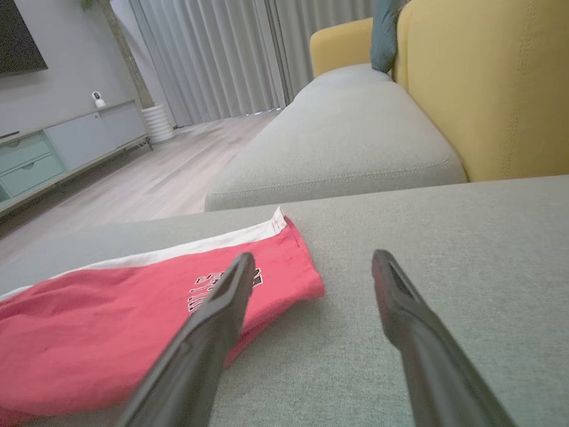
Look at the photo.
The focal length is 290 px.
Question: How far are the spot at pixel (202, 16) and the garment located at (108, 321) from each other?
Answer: 4.05 metres.

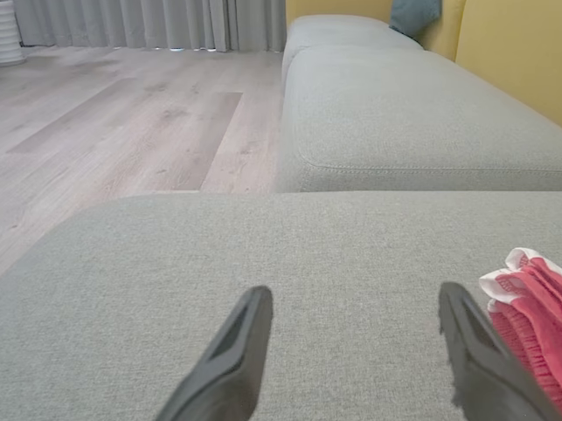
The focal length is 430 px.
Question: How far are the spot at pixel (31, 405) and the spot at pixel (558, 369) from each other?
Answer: 0.28 metres.

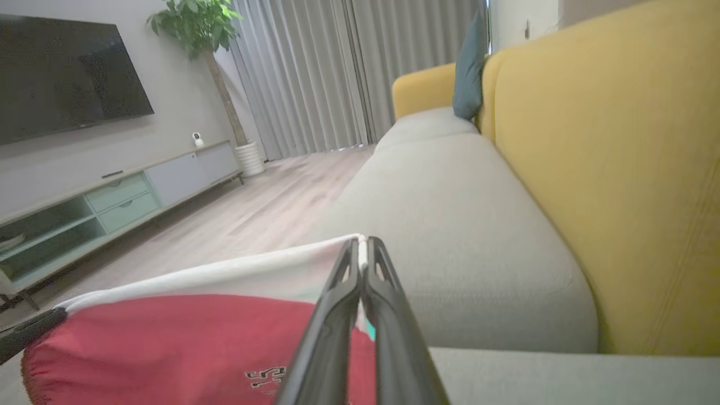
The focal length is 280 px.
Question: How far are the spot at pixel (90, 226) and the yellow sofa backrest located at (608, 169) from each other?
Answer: 2.50 metres.

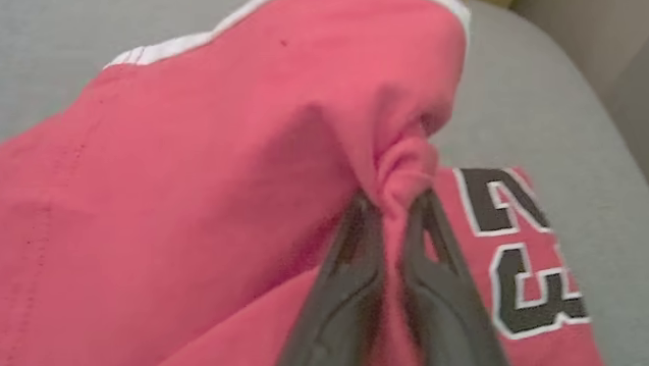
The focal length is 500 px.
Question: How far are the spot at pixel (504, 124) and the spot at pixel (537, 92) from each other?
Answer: 0.07 metres.

